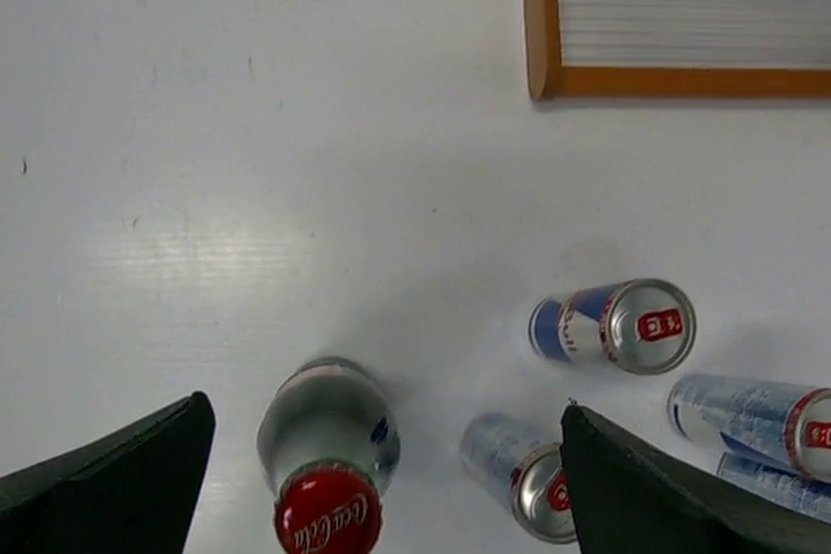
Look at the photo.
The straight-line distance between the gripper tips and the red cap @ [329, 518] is 3.2 cm.
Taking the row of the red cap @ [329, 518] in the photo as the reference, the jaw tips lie above it.
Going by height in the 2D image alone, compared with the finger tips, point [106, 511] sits lower.
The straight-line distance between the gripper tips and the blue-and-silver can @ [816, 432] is 30.0 cm.
